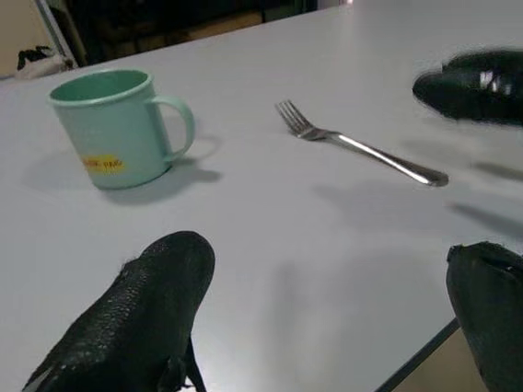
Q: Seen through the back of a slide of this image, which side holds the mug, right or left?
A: right
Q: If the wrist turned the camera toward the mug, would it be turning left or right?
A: left
